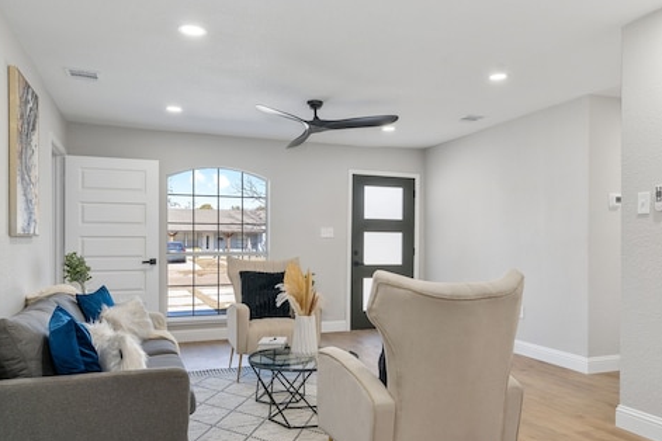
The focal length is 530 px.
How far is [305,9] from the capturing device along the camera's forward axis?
3.08 metres

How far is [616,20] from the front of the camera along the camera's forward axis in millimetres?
3122

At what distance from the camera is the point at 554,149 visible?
4998mm

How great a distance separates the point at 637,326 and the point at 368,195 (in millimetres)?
4426

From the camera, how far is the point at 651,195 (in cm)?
298

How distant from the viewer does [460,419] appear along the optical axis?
83.7 inches

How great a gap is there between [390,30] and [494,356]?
7.03 feet

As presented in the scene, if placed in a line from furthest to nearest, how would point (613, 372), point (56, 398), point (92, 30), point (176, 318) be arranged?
point (176, 318), point (613, 372), point (92, 30), point (56, 398)

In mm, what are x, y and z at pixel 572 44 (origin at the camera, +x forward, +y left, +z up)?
(3485, -1620, 1180)

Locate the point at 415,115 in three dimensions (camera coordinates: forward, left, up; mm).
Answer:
(5466, -877, 1079)

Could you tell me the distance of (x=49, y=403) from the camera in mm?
2170

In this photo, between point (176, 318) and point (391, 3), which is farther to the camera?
point (176, 318)

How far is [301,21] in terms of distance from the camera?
3257mm

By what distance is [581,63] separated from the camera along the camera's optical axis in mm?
3840

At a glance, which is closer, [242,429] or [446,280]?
[242,429]

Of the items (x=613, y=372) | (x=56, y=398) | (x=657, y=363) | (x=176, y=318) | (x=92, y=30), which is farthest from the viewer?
(x=176, y=318)

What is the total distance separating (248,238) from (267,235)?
0.83 feet

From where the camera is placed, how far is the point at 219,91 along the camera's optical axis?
471 centimetres

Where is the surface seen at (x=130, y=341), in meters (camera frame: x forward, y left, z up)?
(2.44, 0.90, -0.55)

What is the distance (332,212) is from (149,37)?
3.72 meters

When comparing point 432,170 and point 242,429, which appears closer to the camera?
point 242,429

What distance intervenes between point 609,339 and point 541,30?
2.89m

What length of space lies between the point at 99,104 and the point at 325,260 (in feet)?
10.3
